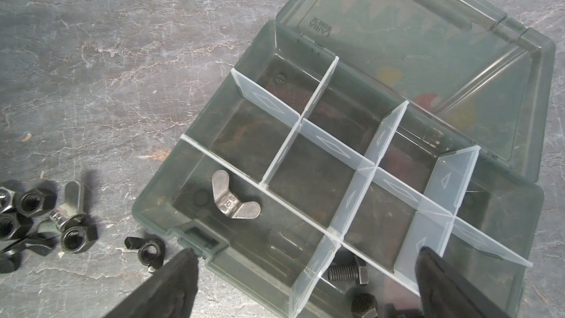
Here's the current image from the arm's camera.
Question: What lateral correction lines the TCP up with the black nut located at (37, 201)? I need it in centimetres. Digits only. Positive means left.
Answer: +24.8

Question: How far away along the pointing direction is the black nut located at (37, 201) from the gripper fingertips? I need it in centimetres. Digits only.
Answer: 9.7

